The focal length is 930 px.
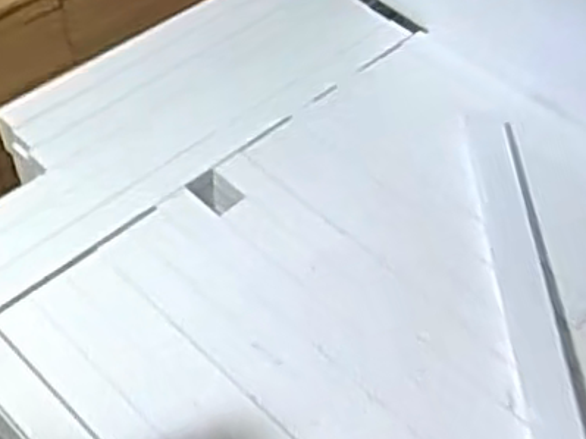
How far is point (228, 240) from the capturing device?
1.17m

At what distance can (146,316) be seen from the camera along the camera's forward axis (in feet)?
3.58

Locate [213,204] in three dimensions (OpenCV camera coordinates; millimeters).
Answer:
(-101, -20, 1227)

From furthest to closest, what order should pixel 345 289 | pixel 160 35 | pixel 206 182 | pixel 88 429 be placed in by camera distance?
pixel 160 35 → pixel 206 182 → pixel 345 289 → pixel 88 429

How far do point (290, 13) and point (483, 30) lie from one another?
30.6 centimetres

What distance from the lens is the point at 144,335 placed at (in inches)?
42.45

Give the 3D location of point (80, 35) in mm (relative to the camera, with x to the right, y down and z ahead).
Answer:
(-379, -331, 1710)

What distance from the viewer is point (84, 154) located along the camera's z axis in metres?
1.26

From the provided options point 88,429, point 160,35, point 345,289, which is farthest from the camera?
point 160,35

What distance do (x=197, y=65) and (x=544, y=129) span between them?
1.671ft

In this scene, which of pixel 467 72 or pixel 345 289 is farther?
pixel 467 72

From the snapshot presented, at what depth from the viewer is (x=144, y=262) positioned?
114.3cm

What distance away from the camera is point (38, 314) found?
3.608 ft

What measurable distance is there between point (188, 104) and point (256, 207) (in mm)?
214

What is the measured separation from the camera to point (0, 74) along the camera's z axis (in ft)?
5.43

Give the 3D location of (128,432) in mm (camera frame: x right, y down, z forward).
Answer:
(-166, 218, 1007)

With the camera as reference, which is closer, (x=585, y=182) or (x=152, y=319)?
(x=152, y=319)

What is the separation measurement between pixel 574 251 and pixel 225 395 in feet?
1.60

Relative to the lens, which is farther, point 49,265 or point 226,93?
point 226,93

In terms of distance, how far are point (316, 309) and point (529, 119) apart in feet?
1.36

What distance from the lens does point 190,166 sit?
49.31 inches

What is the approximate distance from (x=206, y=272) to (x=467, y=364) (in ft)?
1.07

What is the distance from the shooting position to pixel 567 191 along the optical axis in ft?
3.96
